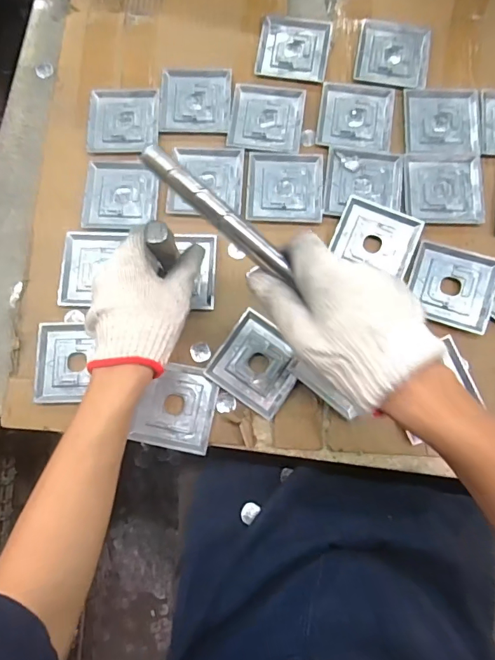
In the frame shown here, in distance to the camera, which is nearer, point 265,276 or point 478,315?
point 265,276

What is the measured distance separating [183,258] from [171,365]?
12.4 cm

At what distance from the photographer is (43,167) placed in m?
0.55

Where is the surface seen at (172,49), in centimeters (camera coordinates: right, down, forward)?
(-10.1, -37.5, 58.0)

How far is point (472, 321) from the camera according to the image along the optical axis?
491mm

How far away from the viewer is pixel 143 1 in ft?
1.94

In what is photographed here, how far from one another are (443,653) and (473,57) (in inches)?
27.15

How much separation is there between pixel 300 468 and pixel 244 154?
1.258 ft

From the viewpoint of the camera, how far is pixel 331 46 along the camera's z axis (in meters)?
0.58

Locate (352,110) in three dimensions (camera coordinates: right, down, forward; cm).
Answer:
(13.4, -27.9, 56.1)

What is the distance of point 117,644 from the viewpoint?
1055 mm

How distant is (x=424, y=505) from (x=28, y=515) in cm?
40.2

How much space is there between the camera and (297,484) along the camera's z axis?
504mm

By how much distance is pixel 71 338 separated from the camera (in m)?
0.50

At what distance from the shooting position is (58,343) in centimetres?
50.1

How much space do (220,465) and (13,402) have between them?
24.7 centimetres

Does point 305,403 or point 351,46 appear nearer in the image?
point 305,403

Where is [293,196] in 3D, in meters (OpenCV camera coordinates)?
(0.056, -0.161, 0.533)

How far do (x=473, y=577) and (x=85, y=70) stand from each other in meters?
0.76

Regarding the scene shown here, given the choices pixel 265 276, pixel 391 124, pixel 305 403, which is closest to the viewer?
pixel 265 276

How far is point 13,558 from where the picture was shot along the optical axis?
323mm

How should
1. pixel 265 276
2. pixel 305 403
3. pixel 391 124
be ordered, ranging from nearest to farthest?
pixel 265 276 < pixel 305 403 < pixel 391 124

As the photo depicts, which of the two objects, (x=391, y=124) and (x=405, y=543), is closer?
(x=405, y=543)
